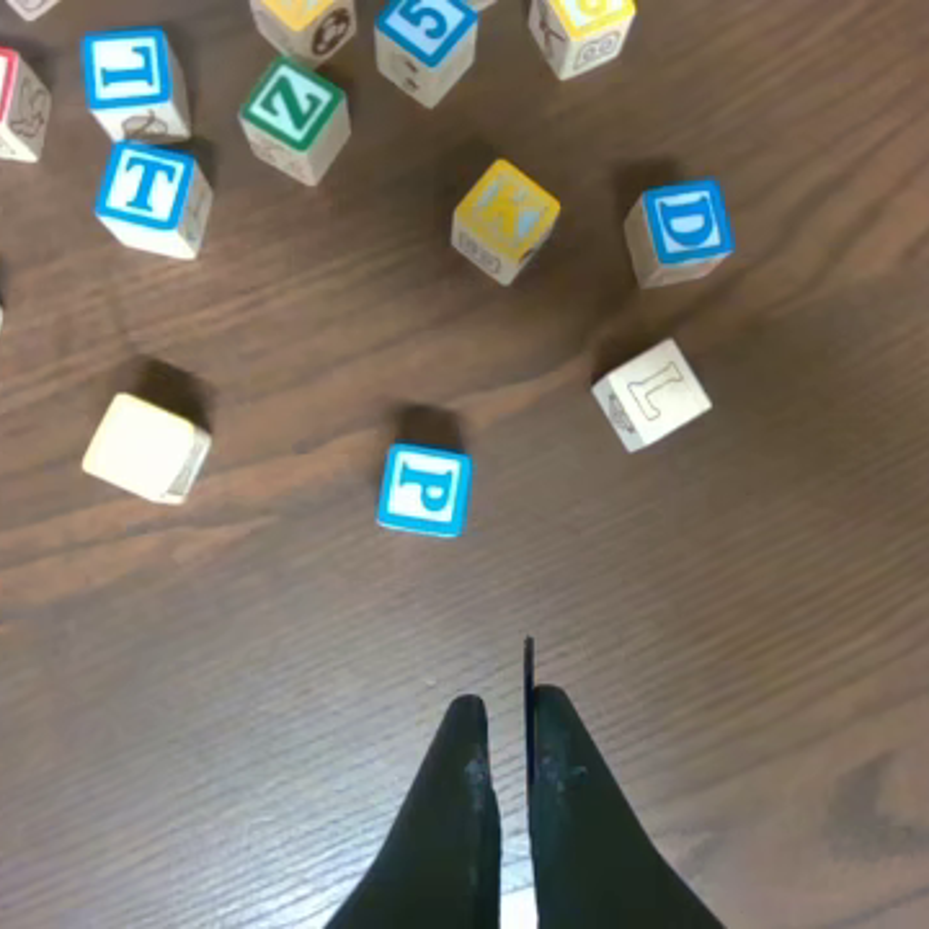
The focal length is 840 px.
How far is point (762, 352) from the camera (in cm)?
35.5
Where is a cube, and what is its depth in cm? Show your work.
Location: (145, 455)
Edges: (129, 492), (165, 412)
Span in the image = sqrt((165 - 129)^2 + (492 - 412)^2) = 88 px
Actual span: about 3.1 cm
Depth = focal length * actual span / span in the image = 840 * 3.1 / 88 = 29.6 cm
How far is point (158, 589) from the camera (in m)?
0.320
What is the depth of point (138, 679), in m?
0.316
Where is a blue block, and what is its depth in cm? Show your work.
Location: (685, 207)
Edges: (652, 231), (727, 214)
Span in the image = sqrt((727 - 652)^2 + (231 - 214)^2) = 77 px
Actual span: about 3.1 cm
Depth = focal length * actual span / span in the image = 840 * 3.1 / 77 = 33.8 cm
